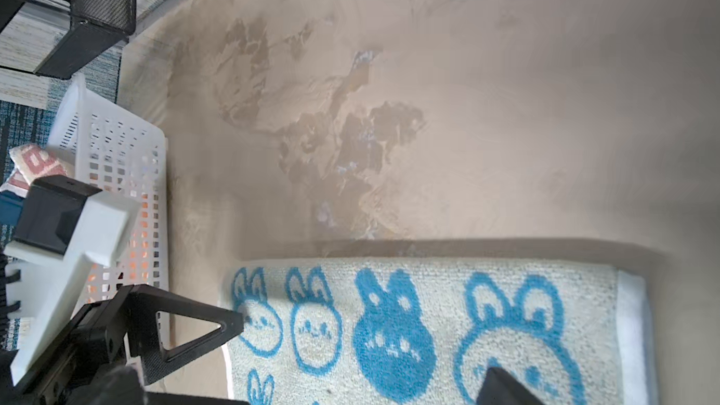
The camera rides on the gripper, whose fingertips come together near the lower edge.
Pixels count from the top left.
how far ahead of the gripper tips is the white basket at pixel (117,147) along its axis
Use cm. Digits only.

31.1

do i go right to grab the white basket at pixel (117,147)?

No.

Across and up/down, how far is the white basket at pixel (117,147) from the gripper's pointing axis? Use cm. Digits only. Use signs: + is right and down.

-21.1, 4.8

